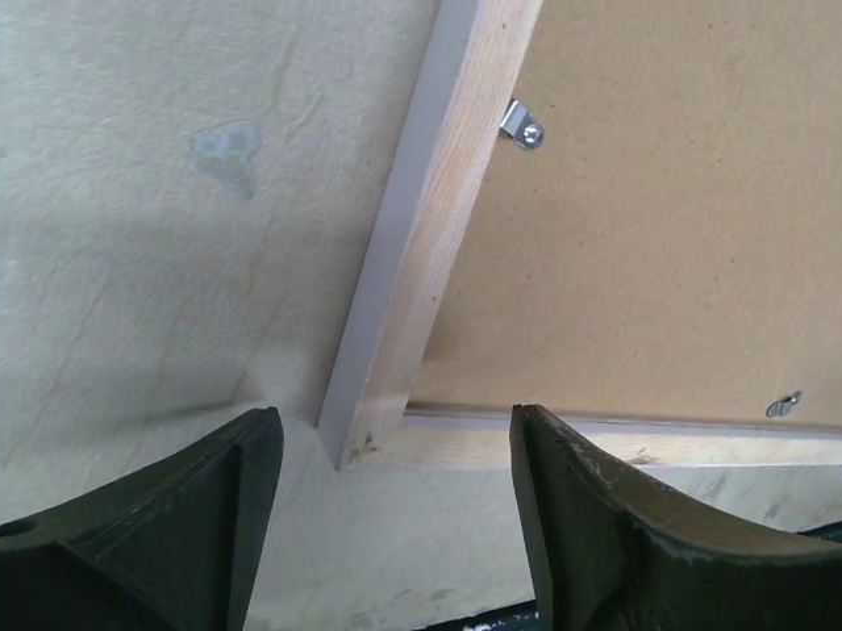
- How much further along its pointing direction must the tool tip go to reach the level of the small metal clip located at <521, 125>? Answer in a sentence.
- The approach-axis offset between the TCP and the small metal clip located at <521, 125> is 2.5 inches.
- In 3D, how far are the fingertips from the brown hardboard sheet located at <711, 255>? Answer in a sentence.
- The straight-line distance between the gripper tips and the brown hardboard sheet is 5.5 inches.
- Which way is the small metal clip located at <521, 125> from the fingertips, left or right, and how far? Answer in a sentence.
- Seen from the wrist camera, the small metal clip located at <521, 125> is offset from the fingertips by 1.3 inches right.
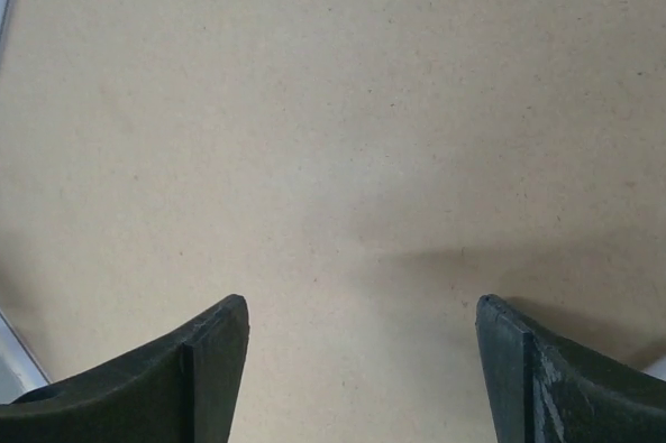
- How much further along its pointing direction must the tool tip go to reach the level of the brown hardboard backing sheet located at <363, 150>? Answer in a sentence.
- The approach-axis offset between the TCP and the brown hardboard backing sheet is 2.2 inches.
